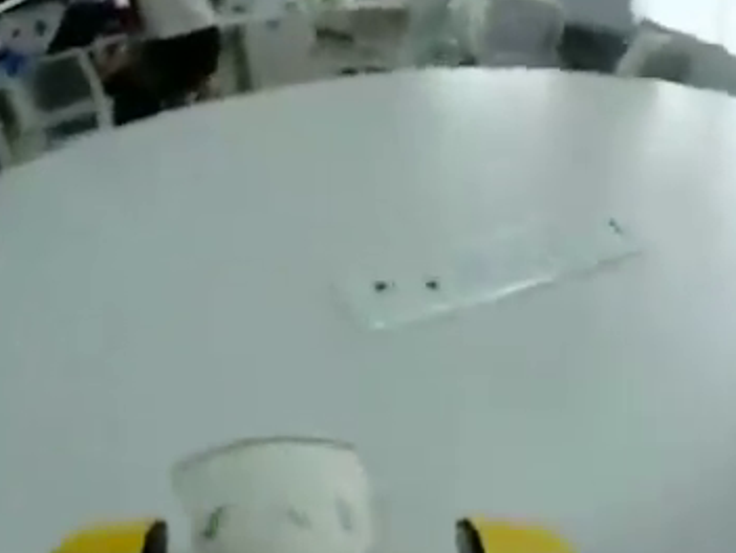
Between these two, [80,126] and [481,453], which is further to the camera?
[80,126]

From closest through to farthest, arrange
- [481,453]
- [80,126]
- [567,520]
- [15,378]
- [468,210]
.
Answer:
[567,520], [481,453], [15,378], [468,210], [80,126]

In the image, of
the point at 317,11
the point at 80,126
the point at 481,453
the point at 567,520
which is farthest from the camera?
the point at 317,11

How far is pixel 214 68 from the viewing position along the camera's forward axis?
6.905 ft

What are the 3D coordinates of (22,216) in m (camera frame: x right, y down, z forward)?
(-0.409, -0.088, 0.415)

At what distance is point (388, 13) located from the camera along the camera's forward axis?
2594mm

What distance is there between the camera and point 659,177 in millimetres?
456

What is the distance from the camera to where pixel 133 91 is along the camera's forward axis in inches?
75.19

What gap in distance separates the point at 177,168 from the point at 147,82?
76.54 inches

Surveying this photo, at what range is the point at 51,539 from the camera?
0.143 m

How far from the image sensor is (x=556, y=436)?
19.7 centimetres

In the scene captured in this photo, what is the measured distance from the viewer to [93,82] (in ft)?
5.430

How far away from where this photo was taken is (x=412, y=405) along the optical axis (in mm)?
214

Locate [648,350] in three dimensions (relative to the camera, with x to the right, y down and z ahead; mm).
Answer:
(181, 40, 241)

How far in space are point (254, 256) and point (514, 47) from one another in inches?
88.55

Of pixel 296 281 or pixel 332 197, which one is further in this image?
pixel 332 197

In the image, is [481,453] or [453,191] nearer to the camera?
[481,453]

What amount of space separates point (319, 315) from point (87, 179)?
0.413 m

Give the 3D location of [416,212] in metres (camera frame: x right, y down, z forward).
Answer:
(0.040, -0.052, 0.360)

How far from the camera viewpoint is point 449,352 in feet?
0.793

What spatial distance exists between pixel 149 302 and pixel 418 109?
45.5 cm

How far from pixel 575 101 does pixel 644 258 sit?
0.496 meters

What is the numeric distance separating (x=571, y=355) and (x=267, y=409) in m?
0.174
